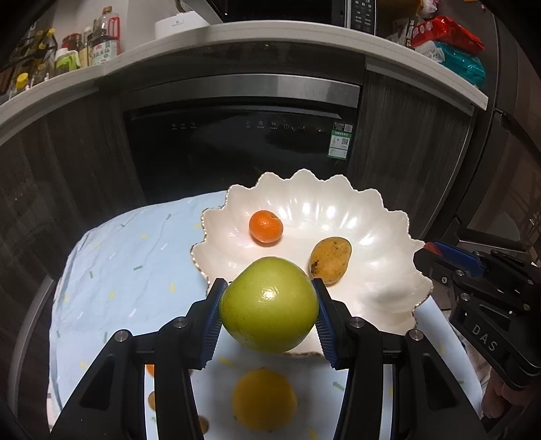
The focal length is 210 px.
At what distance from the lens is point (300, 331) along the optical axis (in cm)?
7.7

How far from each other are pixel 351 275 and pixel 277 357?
0.464 ft

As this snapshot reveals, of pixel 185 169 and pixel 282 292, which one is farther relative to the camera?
pixel 185 169

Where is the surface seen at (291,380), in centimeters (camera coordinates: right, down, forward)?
(2.4, 15.1, 16.8)

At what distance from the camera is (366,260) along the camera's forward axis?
0.886ft

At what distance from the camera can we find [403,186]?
44.0cm

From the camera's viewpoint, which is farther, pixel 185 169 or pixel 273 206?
pixel 185 169

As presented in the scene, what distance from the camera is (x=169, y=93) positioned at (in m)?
0.362

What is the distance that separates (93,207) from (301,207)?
53.5cm

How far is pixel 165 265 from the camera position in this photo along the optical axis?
0.262 m

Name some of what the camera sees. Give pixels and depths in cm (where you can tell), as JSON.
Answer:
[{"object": "large green fruit", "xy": [268, 305], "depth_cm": 7.7}, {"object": "dark built-in appliance", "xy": [236, 142], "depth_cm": 44.2}, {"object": "yellow fruit", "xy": [263, 399], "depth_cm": 11.9}, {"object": "light blue cloth", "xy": [128, 257], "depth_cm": 26.4}, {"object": "white counter", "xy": [270, 37]}, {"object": "white scalloped bowl", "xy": [382, 284], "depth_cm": 23.4}]

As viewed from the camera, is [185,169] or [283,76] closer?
[283,76]

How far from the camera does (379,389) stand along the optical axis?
40 mm

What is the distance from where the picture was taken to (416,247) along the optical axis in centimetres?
21.9

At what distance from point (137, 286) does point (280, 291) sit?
24.3cm

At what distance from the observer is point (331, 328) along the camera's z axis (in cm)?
7.2

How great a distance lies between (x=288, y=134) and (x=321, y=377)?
0.433 metres

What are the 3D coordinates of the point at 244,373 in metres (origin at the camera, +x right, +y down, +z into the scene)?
(-0.024, 0.145, 0.173)
